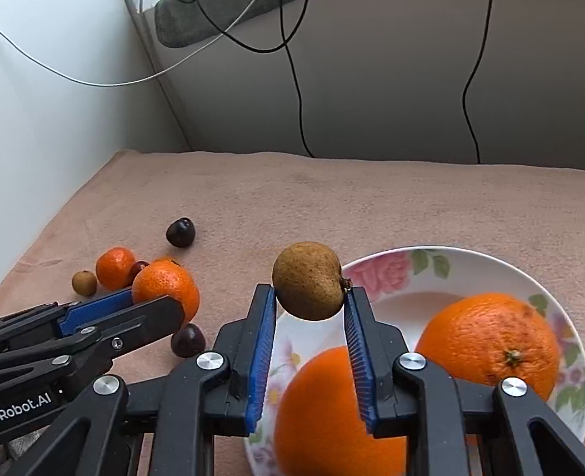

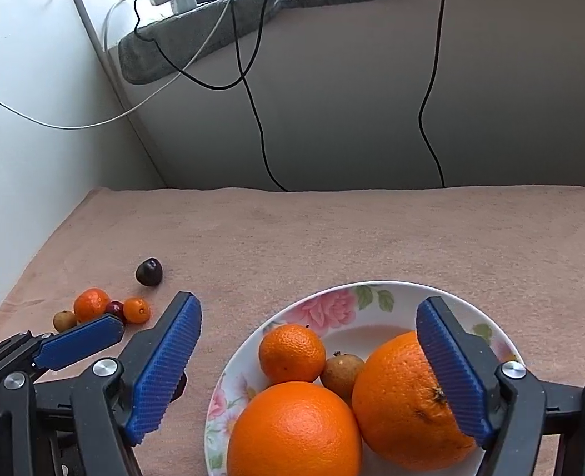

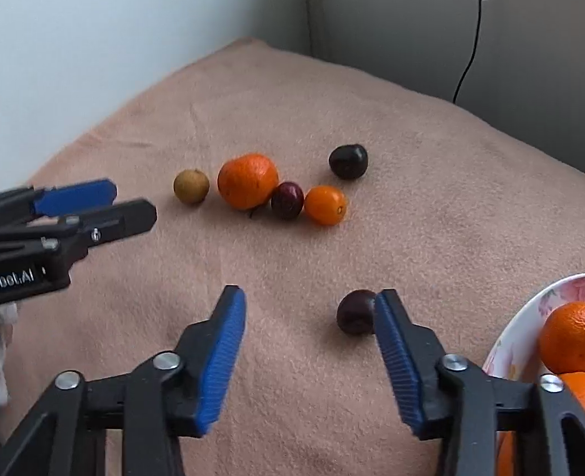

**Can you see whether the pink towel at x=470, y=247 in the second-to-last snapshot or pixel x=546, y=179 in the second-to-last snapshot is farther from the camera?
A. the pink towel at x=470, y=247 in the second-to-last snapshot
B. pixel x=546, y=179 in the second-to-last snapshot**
B.

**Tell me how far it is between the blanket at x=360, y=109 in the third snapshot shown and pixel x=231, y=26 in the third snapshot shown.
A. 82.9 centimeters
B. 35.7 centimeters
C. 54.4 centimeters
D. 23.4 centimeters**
D.

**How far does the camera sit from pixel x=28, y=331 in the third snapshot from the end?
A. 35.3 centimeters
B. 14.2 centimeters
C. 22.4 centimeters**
B.

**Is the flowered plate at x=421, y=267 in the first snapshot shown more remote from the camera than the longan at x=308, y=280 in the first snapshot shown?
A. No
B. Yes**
B.

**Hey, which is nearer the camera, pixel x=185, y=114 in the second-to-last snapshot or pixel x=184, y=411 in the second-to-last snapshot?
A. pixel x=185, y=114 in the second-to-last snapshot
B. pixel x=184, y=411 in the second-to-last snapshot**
B.

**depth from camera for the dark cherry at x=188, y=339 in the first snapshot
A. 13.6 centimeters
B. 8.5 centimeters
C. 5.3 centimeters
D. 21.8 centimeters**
D.

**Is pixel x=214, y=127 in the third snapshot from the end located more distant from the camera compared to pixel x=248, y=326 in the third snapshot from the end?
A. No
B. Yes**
B.

